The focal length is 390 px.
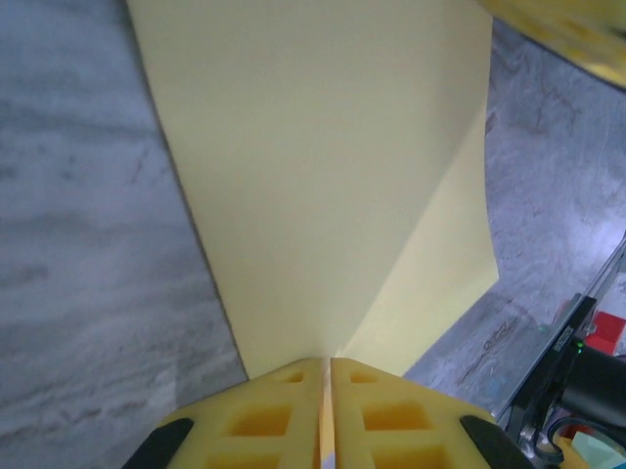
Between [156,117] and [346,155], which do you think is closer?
[156,117]

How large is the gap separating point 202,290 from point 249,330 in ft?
0.049

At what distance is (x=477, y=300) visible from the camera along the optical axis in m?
0.163

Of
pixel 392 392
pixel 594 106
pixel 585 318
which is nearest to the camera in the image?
pixel 392 392

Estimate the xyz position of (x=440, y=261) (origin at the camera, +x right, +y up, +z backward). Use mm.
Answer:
(40, -9, -126)

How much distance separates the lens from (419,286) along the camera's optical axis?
12.0 cm

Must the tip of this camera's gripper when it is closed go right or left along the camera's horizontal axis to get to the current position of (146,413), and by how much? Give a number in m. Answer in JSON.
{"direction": "left", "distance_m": 0.030}

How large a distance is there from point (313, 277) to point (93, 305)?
43 millimetres

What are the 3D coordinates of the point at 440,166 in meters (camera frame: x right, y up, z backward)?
(0.035, 0.019, -0.109)

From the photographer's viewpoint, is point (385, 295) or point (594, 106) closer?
point (385, 295)

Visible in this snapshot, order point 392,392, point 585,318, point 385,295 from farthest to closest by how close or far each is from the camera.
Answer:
point 585,318 > point 385,295 > point 392,392

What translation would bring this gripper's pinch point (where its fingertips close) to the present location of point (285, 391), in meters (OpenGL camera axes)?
(-0.008, 0.005, 0.019)

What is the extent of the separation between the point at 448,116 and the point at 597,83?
152mm

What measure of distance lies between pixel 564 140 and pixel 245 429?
0.195m

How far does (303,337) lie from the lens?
87 mm

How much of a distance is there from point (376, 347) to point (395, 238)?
33 millimetres

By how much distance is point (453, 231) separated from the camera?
126mm

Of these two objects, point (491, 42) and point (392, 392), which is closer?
point (392, 392)

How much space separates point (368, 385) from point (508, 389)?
0.769 ft

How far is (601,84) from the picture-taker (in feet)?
0.665

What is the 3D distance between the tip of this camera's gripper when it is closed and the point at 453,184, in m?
0.069

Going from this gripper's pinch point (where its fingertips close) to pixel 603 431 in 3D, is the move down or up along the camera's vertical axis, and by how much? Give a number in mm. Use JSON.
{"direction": "down", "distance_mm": 128}

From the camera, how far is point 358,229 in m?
0.090

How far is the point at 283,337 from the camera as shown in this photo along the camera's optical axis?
3.21 inches

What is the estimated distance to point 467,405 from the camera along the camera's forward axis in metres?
0.067

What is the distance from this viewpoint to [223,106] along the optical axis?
57 mm

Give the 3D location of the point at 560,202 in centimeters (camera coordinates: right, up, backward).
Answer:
(13.7, 1.8, -21.4)
